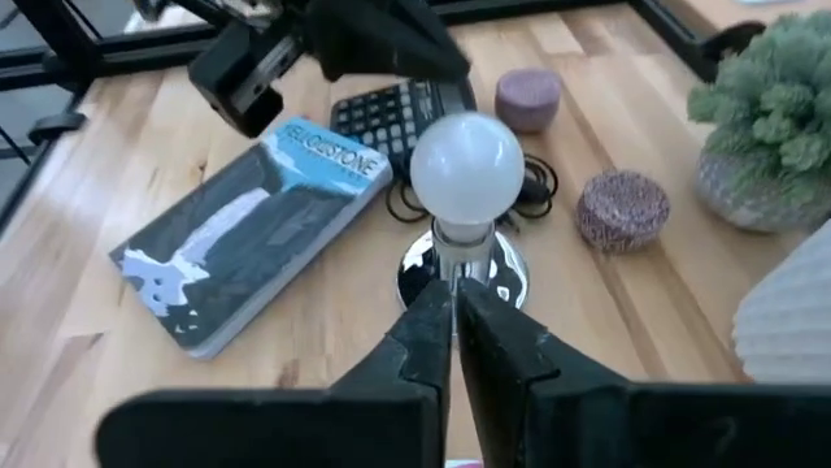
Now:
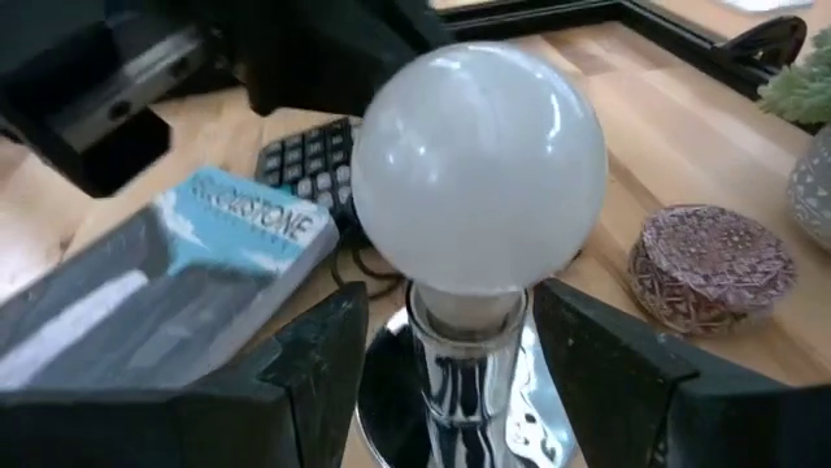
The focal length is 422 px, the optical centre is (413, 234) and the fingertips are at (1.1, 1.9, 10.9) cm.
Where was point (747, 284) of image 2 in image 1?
[635, 220]
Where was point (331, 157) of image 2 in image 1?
[386, 117]
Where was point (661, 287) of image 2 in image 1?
[589, 220]
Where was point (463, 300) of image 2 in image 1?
[460, 227]
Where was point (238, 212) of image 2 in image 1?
[324, 153]
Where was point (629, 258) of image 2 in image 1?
[578, 200]
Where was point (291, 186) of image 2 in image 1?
[358, 136]
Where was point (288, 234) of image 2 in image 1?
[361, 171]
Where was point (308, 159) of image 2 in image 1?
[369, 116]
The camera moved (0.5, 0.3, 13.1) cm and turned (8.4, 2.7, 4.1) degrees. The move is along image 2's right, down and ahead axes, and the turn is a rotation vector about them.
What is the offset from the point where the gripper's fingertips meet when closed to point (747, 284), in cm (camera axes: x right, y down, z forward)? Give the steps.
Same point in image 1: (635, 220)
Lens distortion: small
Without the rotation = (635, 220) rotated by (-8.4, -2.7, -4.1) degrees = (612, 267)
Parallax in x = 612 − 747 = -135 px
Pixels from centre = 612 − 413 = 199 px
Depth = (focal length × move right − pixels from centre × move ahead) / parallax = (422 × 0.5 − 199 × 13.1) / (-135) = (211 − 2606.9) / (-135) = -2395.9 / (-135) = 17.7 cm
Right of the camera ≈ 14.2 cm
Down from the camera ≈ 2.1 cm
Offset = (right, down, depth) − fingertips = (14.2, 2.1, 17.7) − (1.1, 1.9, 10.9) = (13.1, 0.2, 6.8) cm
Between the fingers? no
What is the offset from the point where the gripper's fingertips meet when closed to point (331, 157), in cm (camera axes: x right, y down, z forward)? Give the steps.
Same point in image 1: (386, 117)
Lens distortion: small
Without the rotation = (386, 117) rotated by (-8.4, -2.7, -4.1) degrees = (361, 184)
Parallax in x = 361 − 331 = 30 px
Pixels from centre = 361 − 413 = -52 px
Depth = (focal length × move right − pixels from centre × move ahead) / parallax = (422 × 0.5 − (-52) × 13.1) / 30 = (211 − (-681.2)) / 30 = 892.2 / 30 = 29.7 cm
Right of the camera = (x − centre x) × depth / focal length = (331 − 413) × 29.7 / 422 = -5.8 cm
Down from the camera = (y − centre y) × depth / focal length = (157 − 234) × 29.7 / 422 = -5.4 cm
Offset = (right, down, depth) − fingertips = (-5.8, -5.4, 29.7) − (1.1, 1.9, 10.9) = (-6.9, -7.3, 18.8) cm
Between the fingers? no
